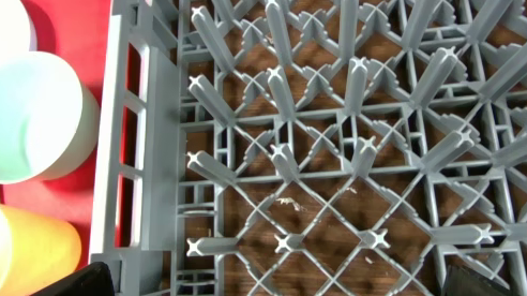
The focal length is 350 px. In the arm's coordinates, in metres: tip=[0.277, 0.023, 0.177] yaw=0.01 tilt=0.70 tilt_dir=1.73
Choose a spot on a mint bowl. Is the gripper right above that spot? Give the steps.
Mint bowl: pixel (30, 117)
Spot straight below the gripper: (308, 258)
Gap right in the image ≈ -0.271 m
Gap up in the image ≈ 0.129 m
Image right, in the arm's axes = (cos(yaw), sin(yaw)) = (cos(0.01), sin(0.01)) = (1.000, 0.010)
Image up, in the arm's axes = (-sin(yaw), cos(yaw)) = (-0.010, 1.000)
Move = gap right · image right + gap up · image up = -0.271 · (1.000, 0.010) + 0.129 · (-0.010, 1.000) = (-0.272, 0.126) m
Target = tip + move = (0.277, 0.023) + (-0.272, 0.126) = (0.005, 0.149) m
Length of the move = √((-0.272)² + 0.126²) = 0.300 m
Lined up (within 0.02 m)? 0.300 ≥ 0.02, so no
